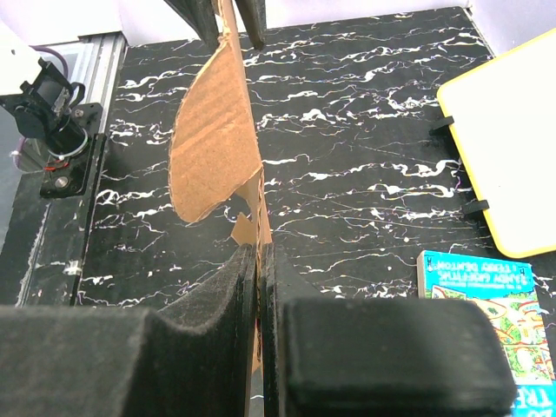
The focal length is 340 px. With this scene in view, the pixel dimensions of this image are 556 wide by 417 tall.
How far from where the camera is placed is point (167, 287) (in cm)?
44.7

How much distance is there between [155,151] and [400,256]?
412 millimetres

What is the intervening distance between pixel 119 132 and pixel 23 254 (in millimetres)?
242

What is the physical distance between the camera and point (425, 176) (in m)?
0.50

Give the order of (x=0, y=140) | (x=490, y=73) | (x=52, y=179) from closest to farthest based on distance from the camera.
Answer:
(x=490, y=73), (x=52, y=179), (x=0, y=140)

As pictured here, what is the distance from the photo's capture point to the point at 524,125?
0.45 meters

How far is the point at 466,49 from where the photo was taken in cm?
63.6

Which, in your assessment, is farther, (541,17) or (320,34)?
(320,34)

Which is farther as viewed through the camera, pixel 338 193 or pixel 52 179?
pixel 52 179

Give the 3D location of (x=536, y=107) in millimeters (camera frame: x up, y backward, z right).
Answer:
(139, -450, 343)

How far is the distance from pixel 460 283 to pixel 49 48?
0.89m

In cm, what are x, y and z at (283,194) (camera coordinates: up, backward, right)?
(2.6, -50.5, 0.7)

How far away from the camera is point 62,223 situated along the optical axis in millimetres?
509

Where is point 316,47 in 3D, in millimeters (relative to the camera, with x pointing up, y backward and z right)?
(322, -666, 74)

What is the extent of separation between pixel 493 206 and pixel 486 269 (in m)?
0.09

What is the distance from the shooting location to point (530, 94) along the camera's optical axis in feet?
1.51

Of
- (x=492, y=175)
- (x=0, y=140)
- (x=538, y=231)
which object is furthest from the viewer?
(x=0, y=140)

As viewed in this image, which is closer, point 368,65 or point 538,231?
point 538,231

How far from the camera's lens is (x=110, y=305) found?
0.44 m

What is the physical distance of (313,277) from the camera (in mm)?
440

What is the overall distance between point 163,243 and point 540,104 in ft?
1.78

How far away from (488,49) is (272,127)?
1.446ft

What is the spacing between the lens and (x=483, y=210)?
0.44 metres
